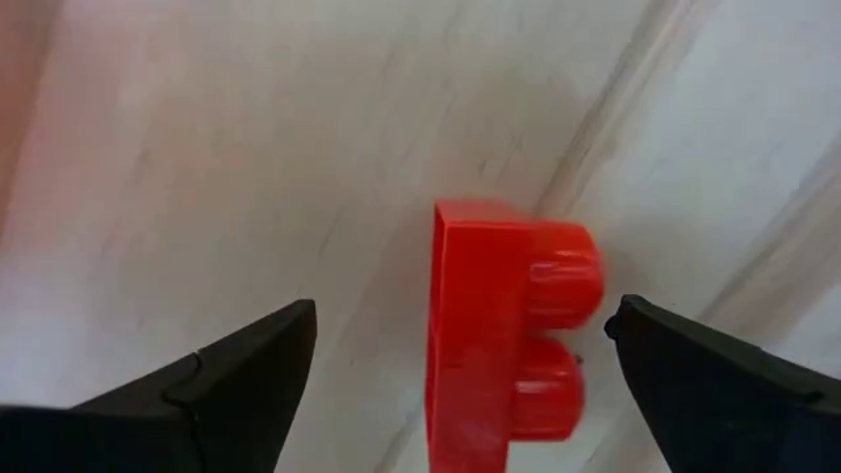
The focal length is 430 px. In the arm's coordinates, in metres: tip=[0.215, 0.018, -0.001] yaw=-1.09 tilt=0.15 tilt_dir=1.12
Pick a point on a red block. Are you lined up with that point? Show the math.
Red block: pixel (515, 263)
Going straight down, the gripper lands at: (463, 315)
Offset right in the image ≈ 0.011 m
Offset up in the image ≈ 0.018 m
Image right, in the arm's axes = (cos(yaw), sin(yaw)) = (cos(-1.09), sin(-1.09)) = (0.462, -0.887)
Image up, in the arm's axes = (-sin(yaw), cos(yaw)) = (0.887, 0.462)
Move = offset right × image right + offset up × image up = 0.011 × (0.462, -0.887) + 0.018 × (0.887, 0.462) = (0.021, -0.001) m
New position = tip + move = (0.215, 0.018) + (0.021, -0.001) = (0.236, 0.017) m
Distance to move = √(0.021² + (-0.001)²) = 0.021 m
Lined up (within 0.02 m)? 0.021 ≥ 0.02, so no
